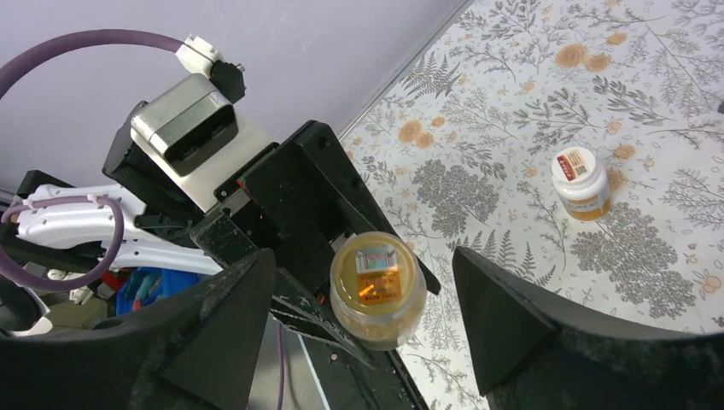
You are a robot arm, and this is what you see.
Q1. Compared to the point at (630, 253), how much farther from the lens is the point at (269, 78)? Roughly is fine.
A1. Roughly 0.30 m.

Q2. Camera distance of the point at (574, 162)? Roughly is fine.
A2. Roughly 0.36 m.

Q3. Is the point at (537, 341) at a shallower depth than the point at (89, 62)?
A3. Yep.

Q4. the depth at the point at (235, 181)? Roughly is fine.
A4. Roughly 0.22 m.

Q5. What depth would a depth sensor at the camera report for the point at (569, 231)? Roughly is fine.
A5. Roughly 0.44 m.

